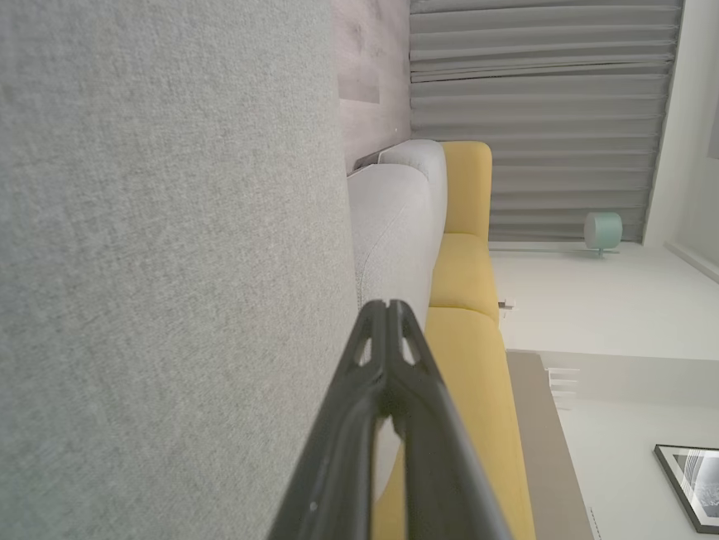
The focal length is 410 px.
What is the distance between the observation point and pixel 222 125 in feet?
0.592

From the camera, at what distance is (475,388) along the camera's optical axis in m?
1.243

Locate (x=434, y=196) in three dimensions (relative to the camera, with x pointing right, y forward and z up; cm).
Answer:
(30.5, 163.7, 29.6)

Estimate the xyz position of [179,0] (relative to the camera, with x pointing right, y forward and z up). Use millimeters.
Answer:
(-67, 154, 101)

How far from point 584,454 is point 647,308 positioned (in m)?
1.150

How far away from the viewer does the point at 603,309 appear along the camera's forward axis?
231.6 centimetres

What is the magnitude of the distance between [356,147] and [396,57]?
1248 mm

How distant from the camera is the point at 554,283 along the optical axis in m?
2.714

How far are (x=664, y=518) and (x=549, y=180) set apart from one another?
2679mm

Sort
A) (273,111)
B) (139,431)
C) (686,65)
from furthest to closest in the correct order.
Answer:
(686,65), (273,111), (139,431)

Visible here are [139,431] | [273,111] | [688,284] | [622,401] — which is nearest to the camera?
[139,431]

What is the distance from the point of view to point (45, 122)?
11.0 centimetres

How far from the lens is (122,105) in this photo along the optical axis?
0.433 feet

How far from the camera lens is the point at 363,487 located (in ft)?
0.204

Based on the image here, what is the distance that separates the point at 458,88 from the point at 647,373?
2.515m

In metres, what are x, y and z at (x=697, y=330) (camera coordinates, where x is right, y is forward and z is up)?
(1.801, 2.016, -0.324)

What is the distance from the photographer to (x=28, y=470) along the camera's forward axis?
0.351 ft

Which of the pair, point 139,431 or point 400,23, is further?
point 400,23

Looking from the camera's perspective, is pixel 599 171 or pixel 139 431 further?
pixel 599 171

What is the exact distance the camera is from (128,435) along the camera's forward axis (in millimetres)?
136

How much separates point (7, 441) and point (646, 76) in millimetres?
3975

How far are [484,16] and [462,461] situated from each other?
12.256 feet

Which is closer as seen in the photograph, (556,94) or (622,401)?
(622,401)
